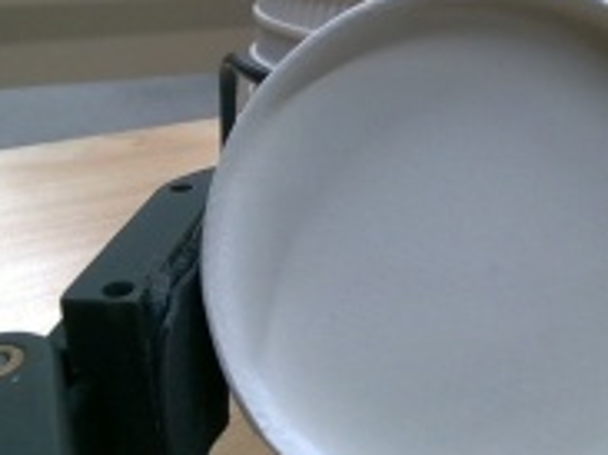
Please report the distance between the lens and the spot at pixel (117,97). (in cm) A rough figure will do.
237 cm

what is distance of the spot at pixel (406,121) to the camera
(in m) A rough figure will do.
0.08 m

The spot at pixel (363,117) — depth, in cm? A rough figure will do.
8 cm

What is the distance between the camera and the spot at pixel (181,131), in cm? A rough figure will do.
54 cm

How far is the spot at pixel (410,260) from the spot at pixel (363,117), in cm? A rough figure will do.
2 cm

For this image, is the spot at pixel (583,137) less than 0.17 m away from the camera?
Yes

